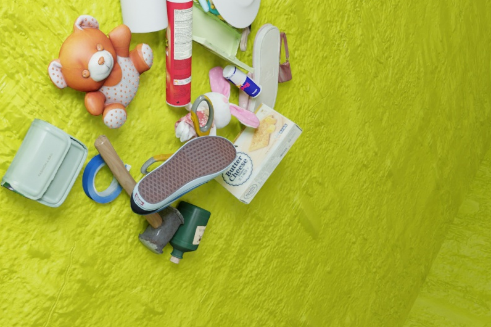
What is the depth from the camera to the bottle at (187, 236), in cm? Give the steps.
Edges: (195, 205), (175, 263)
True size parallel to the image plane ≈ 13.4 cm
Size in pixels = √((195 − 175)² + (263 − 205)²) = 61 px
Focal length ≈ 570 px
Distance = focal length × true size ÷ size in pixels = 570 × 13.4 ÷ 61 = 125.2 cm
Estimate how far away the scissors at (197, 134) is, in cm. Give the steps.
Edges: (211, 101), (147, 181)
True size parallel to the image plane ≈ 20.2 cm
Size in pixels = √((211 − 147)² + (181 − 101)²) = 102 px
Distance = focal length × true size ÷ size in pixels = 570 × 20.2 ÷ 102 = 112.9 cm
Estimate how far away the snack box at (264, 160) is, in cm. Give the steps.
Edges: (284, 116), (229, 192)
True size parallel to the image plane ≈ 21.1 cm
Size in pixels = √((284 − 229)² + (192 − 116)²) = 94 px
Distance = focal length × true size ÷ size in pixels = 570 × 21.1 ÷ 94 = 127.9 cm
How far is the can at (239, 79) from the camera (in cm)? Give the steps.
Edges: (224, 67), (259, 94)
True size parallel to the image plane ≈ 9.5 cm
Size in pixels = √((259 − 224)² + (94 − 67)²) = 44 px
Distance = focal length × true size ÷ size in pixels = 570 × 9.5 ÷ 44 = 123.1 cm
